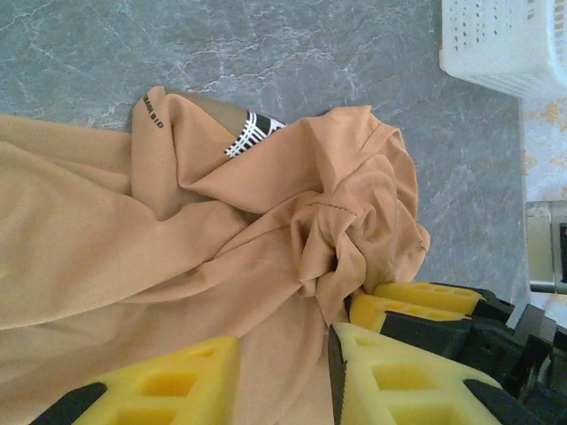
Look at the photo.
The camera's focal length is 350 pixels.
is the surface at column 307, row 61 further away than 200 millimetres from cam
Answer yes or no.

yes

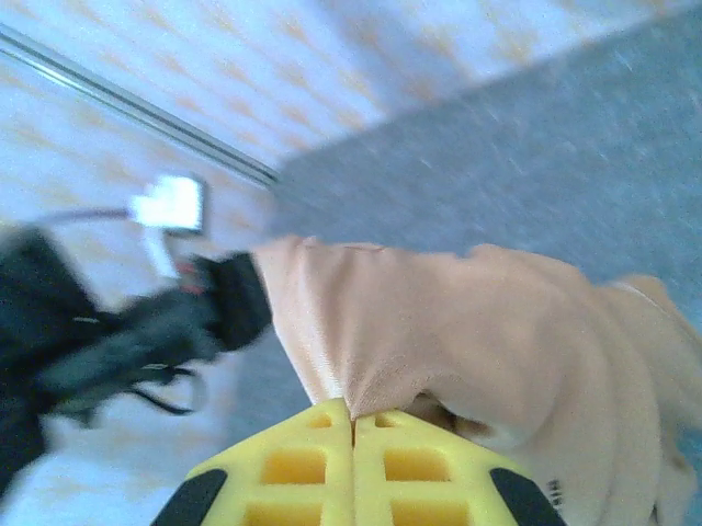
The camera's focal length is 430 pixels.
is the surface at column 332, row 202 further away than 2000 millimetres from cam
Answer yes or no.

no

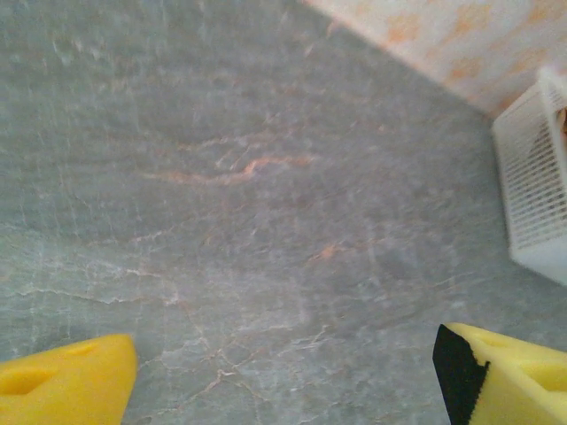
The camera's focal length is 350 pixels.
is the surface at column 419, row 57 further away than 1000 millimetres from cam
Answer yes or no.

no

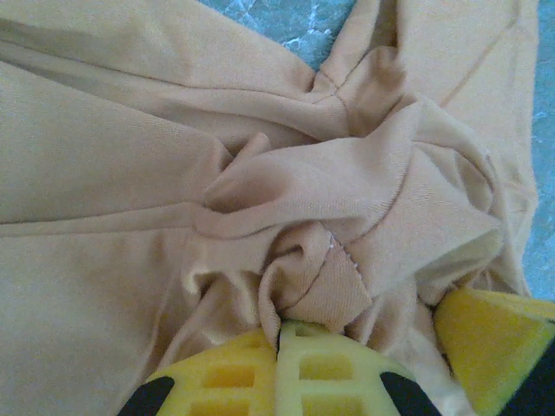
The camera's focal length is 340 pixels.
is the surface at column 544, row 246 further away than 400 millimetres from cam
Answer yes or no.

no

